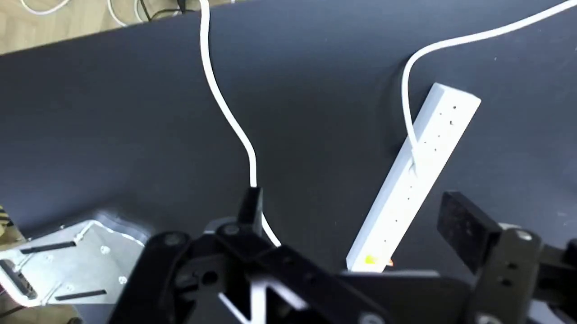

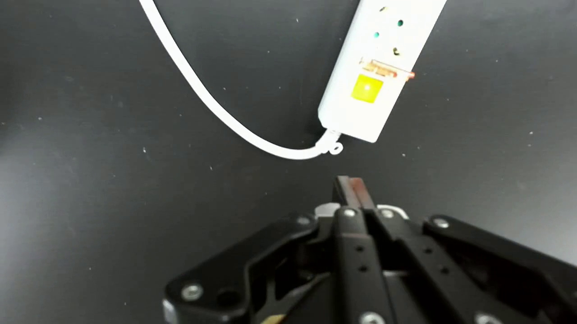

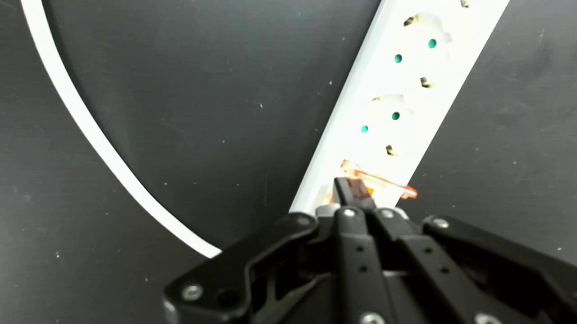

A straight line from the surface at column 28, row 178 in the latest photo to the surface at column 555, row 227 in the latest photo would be 37.3 centimeters long.
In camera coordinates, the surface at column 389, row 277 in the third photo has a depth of 9.6 centimeters.
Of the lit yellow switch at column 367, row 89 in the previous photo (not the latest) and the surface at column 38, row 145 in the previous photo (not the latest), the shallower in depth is the lit yellow switch at column 367, row 89 in the previous photo (not the latest).
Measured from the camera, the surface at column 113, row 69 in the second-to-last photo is 28.6 centimeters away.
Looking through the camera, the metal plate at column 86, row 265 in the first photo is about 55.3 centimeters away.
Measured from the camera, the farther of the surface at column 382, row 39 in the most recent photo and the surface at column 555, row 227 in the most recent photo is the surface at column 555, row 227 in the most recent photo.
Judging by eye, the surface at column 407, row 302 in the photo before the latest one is 8.6 centimeters from the camera.
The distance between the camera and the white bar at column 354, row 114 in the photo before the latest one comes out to 27.1 centimeters.
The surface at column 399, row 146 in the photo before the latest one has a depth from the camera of 32.3 centimeters.
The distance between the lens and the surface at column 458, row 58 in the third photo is 17.7 centimeters.
